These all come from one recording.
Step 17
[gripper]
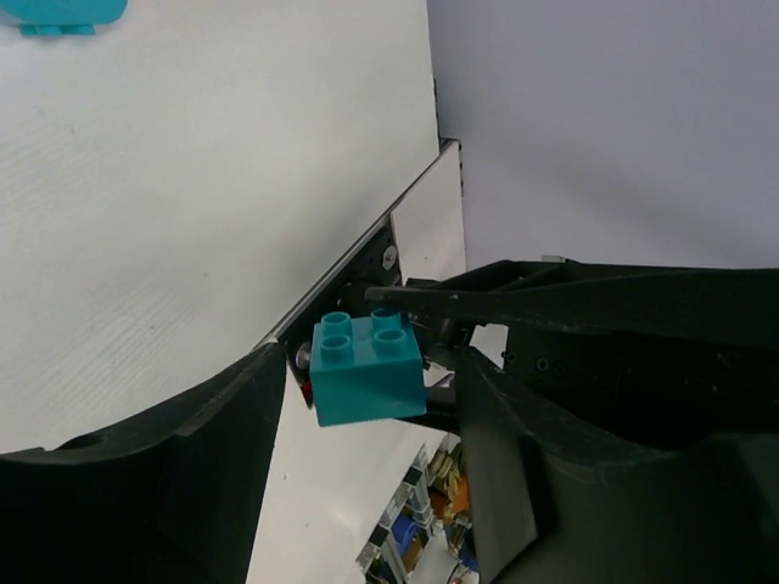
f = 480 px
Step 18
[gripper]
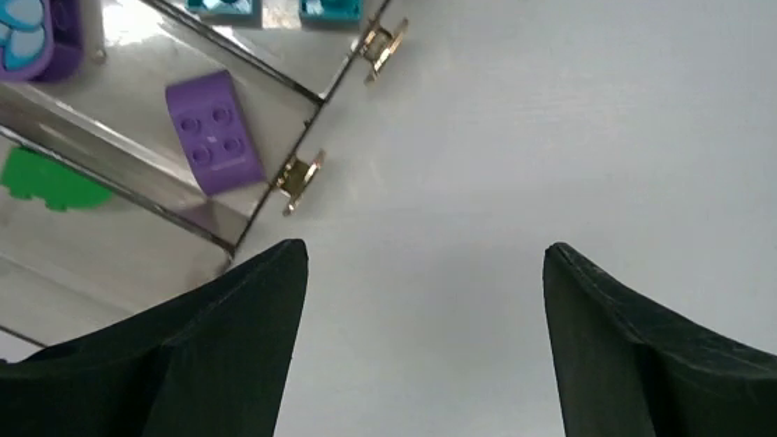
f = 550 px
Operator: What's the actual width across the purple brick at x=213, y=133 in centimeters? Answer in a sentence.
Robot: It's about 3.4 cm across.
